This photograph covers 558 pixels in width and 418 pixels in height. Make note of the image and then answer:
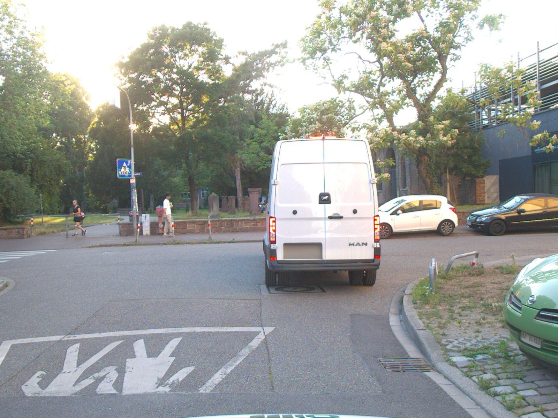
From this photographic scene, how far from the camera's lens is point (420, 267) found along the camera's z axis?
1297 centimetres

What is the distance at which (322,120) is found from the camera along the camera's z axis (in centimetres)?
2399

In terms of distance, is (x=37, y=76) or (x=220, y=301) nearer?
(x=220, y=301)

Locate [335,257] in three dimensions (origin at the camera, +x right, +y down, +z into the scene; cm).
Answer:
(94, 77, 946)

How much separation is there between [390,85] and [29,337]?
21889 millimetres

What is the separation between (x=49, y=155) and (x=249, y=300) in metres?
33.5

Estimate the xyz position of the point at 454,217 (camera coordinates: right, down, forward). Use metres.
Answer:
(6.85, 0.31, 22.20)

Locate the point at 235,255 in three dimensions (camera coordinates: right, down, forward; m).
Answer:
(-1.27, 1.30, 16.54)

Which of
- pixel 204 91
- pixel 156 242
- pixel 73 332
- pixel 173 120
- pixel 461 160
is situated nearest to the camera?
pixel 73 332

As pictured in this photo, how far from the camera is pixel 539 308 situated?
4.90 meters

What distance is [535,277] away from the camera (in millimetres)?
5305

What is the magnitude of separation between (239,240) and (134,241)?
4.49 metres

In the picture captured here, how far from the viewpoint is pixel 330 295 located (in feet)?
30.6

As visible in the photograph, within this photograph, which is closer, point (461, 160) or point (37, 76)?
point (37, 76)

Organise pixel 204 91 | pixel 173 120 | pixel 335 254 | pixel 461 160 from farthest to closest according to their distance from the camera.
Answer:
pixel 173 120, pixel 204 91, pixel 461 160, pixel 335 254

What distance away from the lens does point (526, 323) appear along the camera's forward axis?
200 inches

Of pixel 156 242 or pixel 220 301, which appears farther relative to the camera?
pixel 156 242

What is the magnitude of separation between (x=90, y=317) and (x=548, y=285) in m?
5.90

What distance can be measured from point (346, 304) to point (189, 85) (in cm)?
3459

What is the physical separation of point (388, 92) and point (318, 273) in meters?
14.5

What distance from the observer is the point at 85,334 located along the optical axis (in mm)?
6953

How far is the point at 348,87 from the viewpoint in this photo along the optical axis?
2274 centimetres

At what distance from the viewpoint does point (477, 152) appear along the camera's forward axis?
3479 cm
